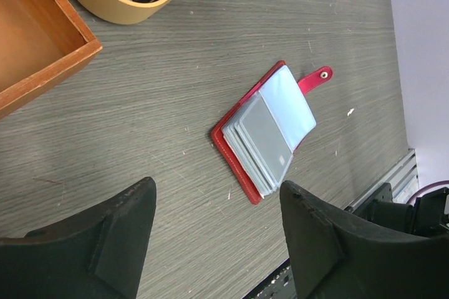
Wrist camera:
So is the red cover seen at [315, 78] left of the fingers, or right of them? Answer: right
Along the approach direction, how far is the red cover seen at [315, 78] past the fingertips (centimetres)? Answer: 22.9 cm
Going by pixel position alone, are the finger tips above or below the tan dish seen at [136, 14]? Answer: below
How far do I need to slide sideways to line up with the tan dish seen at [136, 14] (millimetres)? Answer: left by 59 mm
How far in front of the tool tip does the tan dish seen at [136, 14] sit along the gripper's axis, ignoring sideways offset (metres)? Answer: 0.117 m
